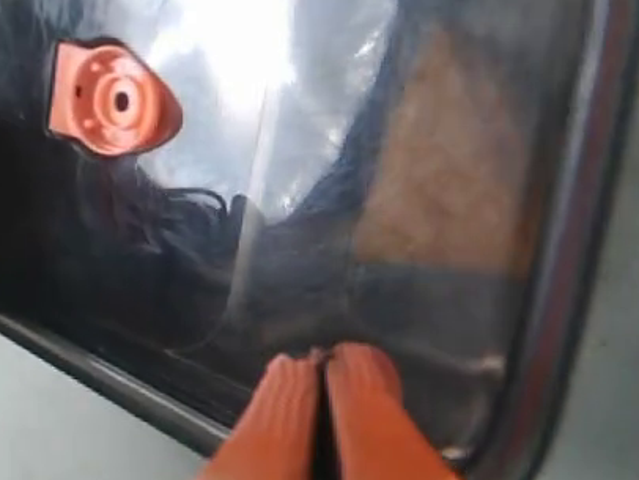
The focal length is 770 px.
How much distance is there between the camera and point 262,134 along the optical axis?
0.194 meters

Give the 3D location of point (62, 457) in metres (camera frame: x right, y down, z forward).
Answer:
(-0.104, 0.087, 0.322)

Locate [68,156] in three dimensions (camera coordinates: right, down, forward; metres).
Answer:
(-0.071, -0.024, 0.219)

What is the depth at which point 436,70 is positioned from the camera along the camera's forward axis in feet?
0.573

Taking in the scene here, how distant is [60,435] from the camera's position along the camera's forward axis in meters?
0.321

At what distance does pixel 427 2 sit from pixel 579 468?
132 mm

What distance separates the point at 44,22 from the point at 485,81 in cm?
13.1

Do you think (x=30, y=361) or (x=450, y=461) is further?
(x=30, y=361)

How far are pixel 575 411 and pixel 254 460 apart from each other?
0.505 ft

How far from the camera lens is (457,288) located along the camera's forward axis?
173 mm

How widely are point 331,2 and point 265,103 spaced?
0.030 meters

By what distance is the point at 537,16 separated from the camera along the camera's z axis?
0.156 m

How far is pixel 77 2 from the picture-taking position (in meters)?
0.215

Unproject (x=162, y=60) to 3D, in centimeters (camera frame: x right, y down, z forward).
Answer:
(-4.1, -4.7, 20.2)

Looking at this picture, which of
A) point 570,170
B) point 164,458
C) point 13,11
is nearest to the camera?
point 570,170

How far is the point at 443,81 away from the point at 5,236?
0.460 ft

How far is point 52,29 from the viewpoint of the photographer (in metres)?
0.221

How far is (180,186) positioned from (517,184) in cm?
8.6

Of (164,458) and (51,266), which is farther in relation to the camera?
(164,458)

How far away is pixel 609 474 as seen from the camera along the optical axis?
0.697 ft

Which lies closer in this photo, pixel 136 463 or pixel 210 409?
pixel 210 409

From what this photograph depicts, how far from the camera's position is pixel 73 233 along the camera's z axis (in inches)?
8.63

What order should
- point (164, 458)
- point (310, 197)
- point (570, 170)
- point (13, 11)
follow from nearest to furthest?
point (570, 170), point (310, 197), point (13, 11), point (164, 458)
